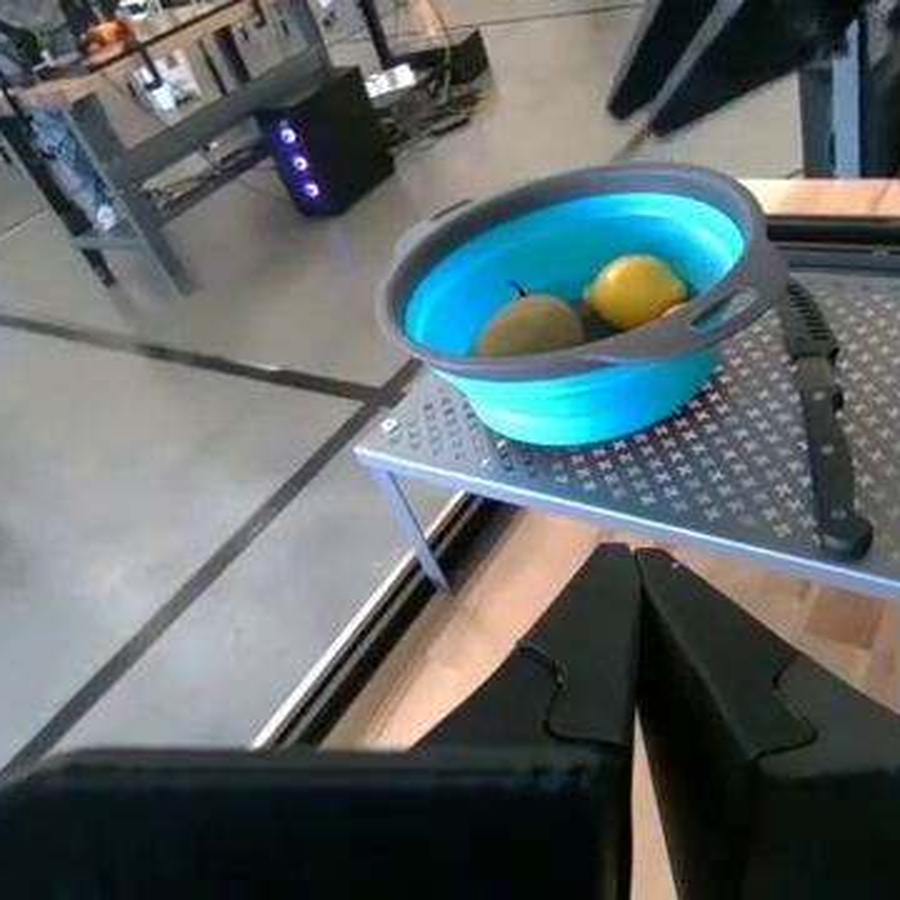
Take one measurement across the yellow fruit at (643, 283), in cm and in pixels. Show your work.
Actual span ≈ 4.4 cm
Opposite edges: (608, 319), (664, 262)
Apparent span = sqrt((664 - 608)^2 + (319 - 262)^2) = 80 px
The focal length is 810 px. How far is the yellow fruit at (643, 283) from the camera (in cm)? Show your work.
Distance from the camera = focal length * actual span / apparent span = 810 * 4.4 / 80 = 44.6 cm
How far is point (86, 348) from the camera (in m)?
3.216
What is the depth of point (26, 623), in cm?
202.5
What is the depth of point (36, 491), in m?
2.497
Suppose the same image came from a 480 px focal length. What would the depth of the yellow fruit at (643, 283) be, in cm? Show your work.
Distance from the camera = focal length * actual span / apparent span = 480 * 4.4 / 80 = 26.4 cm
